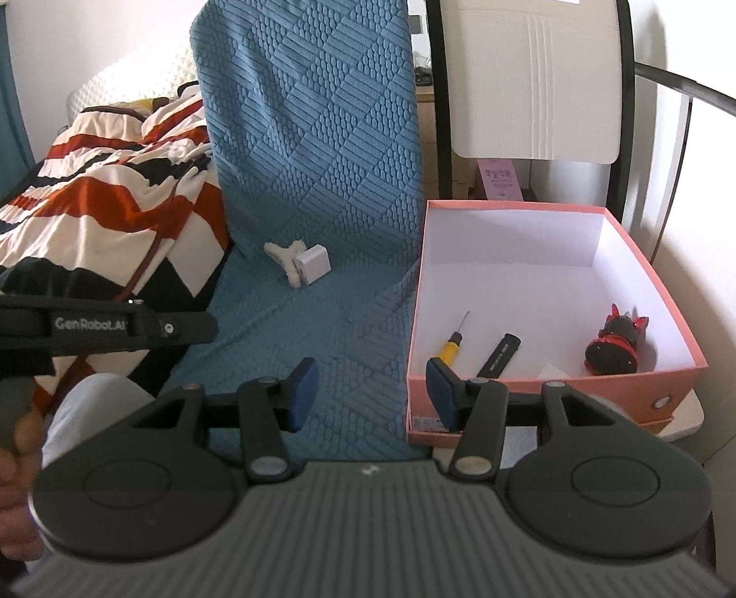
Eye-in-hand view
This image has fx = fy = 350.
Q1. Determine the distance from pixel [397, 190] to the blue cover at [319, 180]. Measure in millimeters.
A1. About 128 mm, straight-line.

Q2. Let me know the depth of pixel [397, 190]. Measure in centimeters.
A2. Somewhere near 53.1 cm.

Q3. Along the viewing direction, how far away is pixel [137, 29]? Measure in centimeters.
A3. It's 103.9 cm away.

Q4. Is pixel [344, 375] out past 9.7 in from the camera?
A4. Yes

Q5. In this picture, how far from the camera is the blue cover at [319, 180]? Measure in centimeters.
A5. Close to 54.3 cm.

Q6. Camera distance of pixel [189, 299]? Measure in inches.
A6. Looks like 20.7 in.

